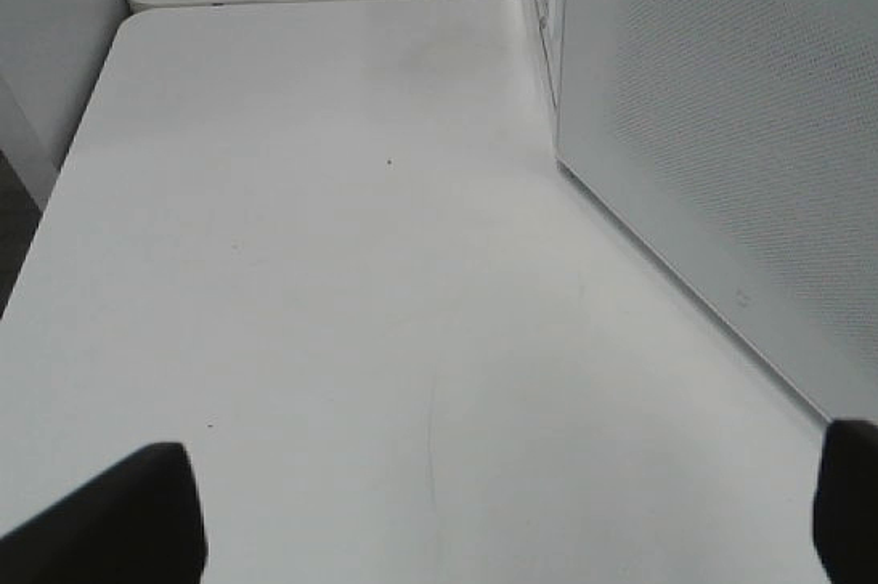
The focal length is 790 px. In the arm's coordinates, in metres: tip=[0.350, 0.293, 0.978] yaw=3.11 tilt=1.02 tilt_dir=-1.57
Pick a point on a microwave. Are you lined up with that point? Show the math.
Microwave: at (804, 199)
Going straight down, the gripper lands: below the picture
Gap right in the picture ≈ 0.129 m
Gap up in the picture ≈ 0.218 m
Picture right, in the arm's axes = (cos(yaw), sin(yaw)) = (cos(3.11), sin(3.11)) = (-1.000, 0.032)
Picture up, in the arm's axes = (-sin(yaw), cos(yaw)) = (-0.032, -1.000)
Move = gap right × picture right + gap up × picture up = 0.129 × (-1.000, 0.032) + 0.218 × (-0.032, -1.000) = (-0.136, -0.214) m
Goal = tip + move = (0.350, 0.293) + (-0.136, -0.214) = (0.214, 0.079) m
Length of the move = √((-0.136)² + (-0.214)²) = 0.254 m
Lined up (within 0.02 m)? 0.254 ≥ 0.02, so no
